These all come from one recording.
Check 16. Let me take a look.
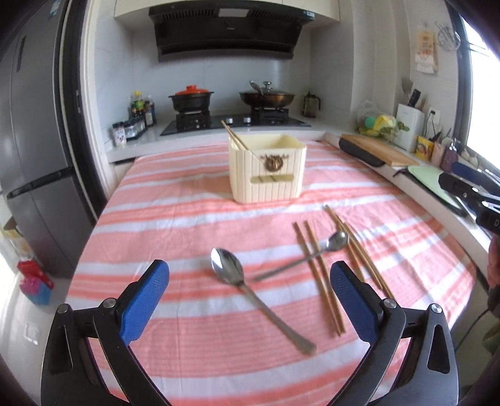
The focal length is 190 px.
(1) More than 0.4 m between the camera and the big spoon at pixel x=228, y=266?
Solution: no
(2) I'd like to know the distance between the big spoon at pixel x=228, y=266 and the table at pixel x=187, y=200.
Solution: It comes to 0.226 m.
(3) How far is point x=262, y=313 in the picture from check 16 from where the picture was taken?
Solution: Roughly 0.225 m.
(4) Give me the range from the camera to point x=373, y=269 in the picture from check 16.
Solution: Close to 0.268 m.
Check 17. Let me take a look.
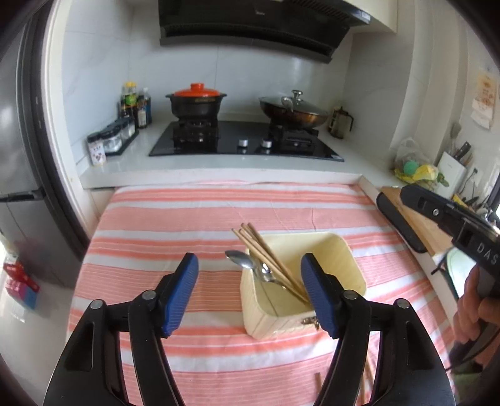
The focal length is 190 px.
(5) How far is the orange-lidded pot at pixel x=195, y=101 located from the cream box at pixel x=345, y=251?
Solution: Best guess: 0.671 m.
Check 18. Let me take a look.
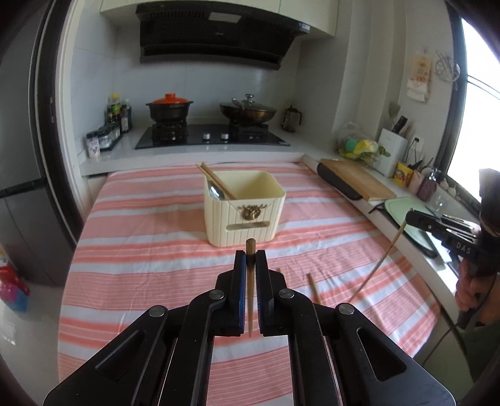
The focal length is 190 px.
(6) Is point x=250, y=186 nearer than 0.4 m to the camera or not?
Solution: no
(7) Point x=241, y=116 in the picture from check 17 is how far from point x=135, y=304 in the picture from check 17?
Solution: Around 1.084 m.
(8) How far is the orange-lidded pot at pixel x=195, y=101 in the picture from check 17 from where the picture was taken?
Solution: Roughly 0.618 m from the viewpoint.
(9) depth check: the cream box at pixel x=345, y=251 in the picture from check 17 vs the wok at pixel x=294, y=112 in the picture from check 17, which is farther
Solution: The wok, by depth.
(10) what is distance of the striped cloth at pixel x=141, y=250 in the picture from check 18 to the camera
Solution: Roughly 0.369 m.
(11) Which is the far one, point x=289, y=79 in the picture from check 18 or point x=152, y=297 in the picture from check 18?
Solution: Point x=289, y=79 in the picture from check 18 is the farther one.
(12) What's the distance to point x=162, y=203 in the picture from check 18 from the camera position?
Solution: It's roughly 0.514 m from the lens.
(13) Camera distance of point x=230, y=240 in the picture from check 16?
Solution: Estimated at 0.337 m.
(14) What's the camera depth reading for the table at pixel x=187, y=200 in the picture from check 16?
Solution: I'd estimate 0.437 m.
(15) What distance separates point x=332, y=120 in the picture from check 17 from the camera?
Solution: Close to 1.033 m.
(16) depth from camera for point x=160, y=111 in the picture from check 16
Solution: The depth is 1.099 m.
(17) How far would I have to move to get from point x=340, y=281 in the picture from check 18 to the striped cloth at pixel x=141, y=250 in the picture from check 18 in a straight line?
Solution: That's roughly 0.448 m.
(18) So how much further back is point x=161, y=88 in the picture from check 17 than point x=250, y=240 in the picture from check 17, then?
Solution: Around 0.549 m deeper.
